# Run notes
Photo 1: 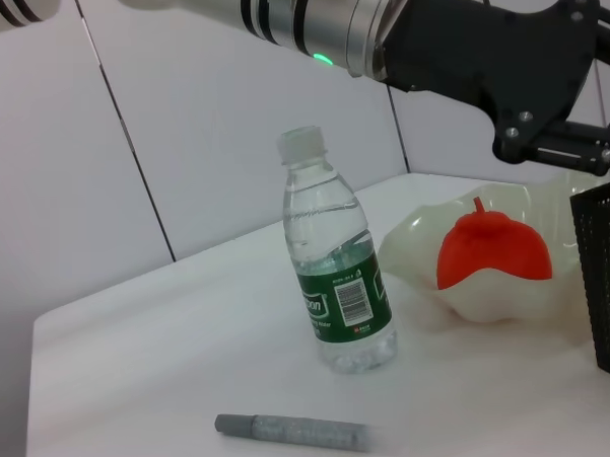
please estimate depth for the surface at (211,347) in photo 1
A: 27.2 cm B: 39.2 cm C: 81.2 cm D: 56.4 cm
D
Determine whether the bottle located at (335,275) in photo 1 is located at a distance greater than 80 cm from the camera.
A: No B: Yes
A
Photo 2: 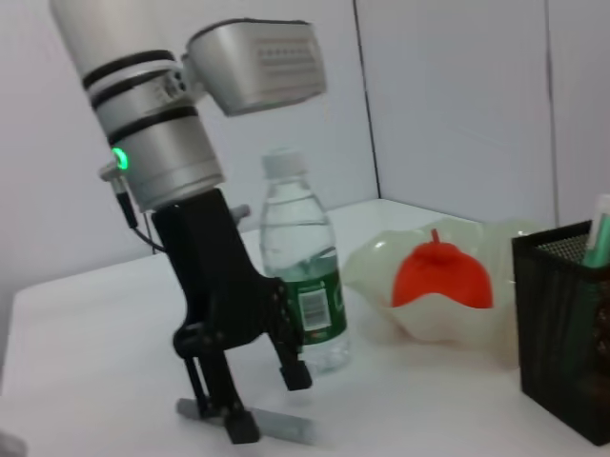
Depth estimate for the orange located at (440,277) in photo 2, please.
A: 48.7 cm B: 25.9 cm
A
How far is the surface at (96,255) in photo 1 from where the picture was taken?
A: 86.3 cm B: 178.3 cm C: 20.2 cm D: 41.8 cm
A
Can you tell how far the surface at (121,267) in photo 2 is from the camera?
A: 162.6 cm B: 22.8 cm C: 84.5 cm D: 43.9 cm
C
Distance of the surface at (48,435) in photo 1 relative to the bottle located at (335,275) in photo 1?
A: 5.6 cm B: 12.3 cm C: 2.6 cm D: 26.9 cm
D
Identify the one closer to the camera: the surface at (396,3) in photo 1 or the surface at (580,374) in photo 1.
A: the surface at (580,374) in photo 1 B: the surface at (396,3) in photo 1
B
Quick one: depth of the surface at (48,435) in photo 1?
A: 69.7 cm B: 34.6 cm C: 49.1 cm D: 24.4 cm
C
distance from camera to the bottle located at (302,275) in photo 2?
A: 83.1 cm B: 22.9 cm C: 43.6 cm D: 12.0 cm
C
